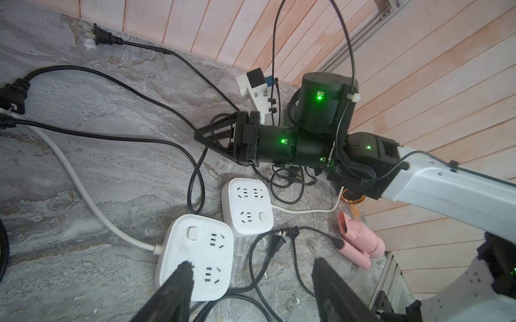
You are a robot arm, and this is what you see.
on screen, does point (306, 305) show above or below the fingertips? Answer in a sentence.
Point (306, 305) appears below the fingertips in the image.

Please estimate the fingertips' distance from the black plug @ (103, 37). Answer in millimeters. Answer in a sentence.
From the fingertips, the distance to the black plug @ (103, 37) comes to 410 mm.

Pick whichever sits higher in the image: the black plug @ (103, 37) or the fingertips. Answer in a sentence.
The black plug @ (103, 37) is higher in the image.

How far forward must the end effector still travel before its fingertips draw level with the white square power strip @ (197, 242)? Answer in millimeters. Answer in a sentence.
The forward offset of the white square power strip @ (197, 242) from the gripper's fingertips along the tool axis is 113 mm.

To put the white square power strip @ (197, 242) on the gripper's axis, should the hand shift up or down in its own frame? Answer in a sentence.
For pointing at the white square power strip @ (197, 242), the required vertical shift in gripper coordinates is down.

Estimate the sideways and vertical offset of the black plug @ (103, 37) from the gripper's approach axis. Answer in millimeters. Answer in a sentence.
In the tool frame, pointing the fingers straight at the black plug @ (103, 37) calls for a shift of 250 mm left and 130 mm up.

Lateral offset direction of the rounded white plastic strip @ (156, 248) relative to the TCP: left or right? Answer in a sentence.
Aligning the TCP with the rounded white plastic strip @ (156, 248) requires a shift to the left.

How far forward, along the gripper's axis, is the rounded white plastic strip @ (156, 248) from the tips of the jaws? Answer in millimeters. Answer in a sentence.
The axial distance from the jaws to the rounded white plastic strip @ (156, 248) is 94 mm.

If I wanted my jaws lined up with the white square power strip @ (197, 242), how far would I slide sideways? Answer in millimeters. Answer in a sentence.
Seen from the wrist camera, the white square power strip @ (197, 242) is offset from the fingertips by 75 mm left.

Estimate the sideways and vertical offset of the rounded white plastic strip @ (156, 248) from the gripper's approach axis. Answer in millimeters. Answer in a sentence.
In the gripper's frame, pointing the fingers straight at the rounded white plastic strip @ (156, 248) calls for a shift of 120 mm left and 101 mm down.

